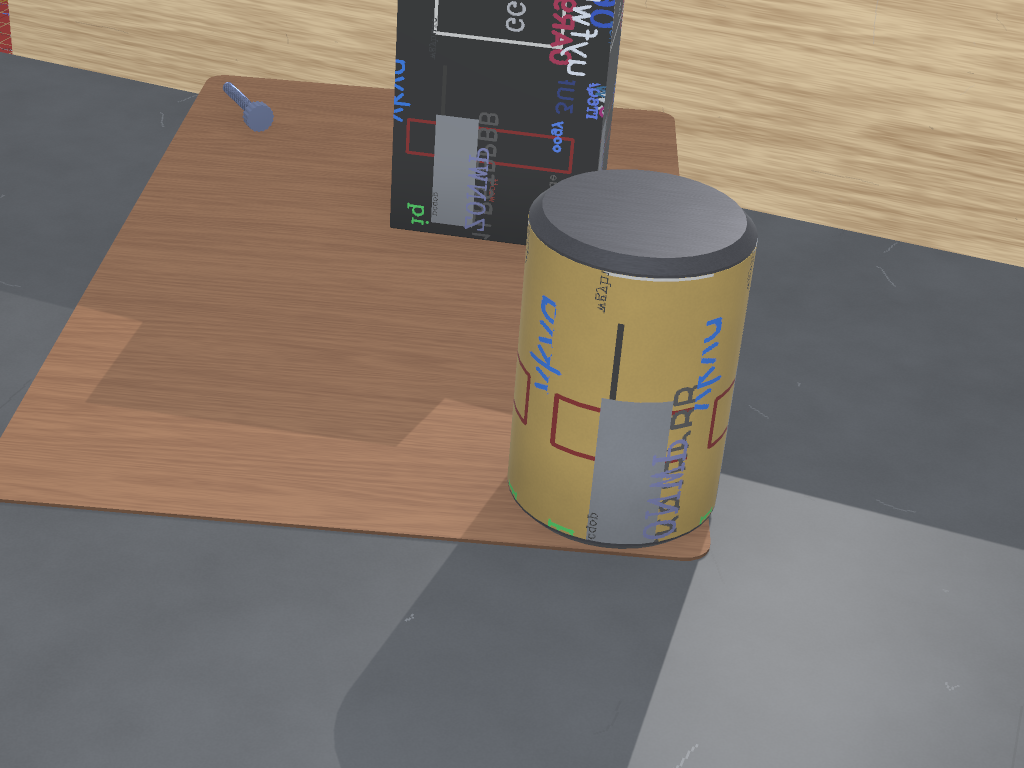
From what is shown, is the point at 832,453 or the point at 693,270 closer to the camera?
the point at 693,270

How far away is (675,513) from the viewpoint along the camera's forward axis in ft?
1.853

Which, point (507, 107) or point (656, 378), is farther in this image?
point (507, 107)

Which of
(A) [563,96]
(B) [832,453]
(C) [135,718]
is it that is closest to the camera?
(C) [135,718]

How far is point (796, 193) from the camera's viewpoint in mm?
1151

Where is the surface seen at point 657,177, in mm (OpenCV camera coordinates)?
(49, -69, 567)

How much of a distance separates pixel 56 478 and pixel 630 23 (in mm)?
660

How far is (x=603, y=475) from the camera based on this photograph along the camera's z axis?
0.552 m

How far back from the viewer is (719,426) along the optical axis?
561 millimetres

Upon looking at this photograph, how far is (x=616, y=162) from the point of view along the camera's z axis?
2.798 feet

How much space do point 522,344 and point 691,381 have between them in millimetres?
59

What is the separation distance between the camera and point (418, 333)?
2.259ft

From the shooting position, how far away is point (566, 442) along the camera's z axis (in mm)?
551

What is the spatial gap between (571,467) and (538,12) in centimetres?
23.9

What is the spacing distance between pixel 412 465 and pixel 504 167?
0.625ft

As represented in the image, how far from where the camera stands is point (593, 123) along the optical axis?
729 millimetres

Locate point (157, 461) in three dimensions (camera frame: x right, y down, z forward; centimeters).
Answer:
(-12.5, 2.7, 59.7)
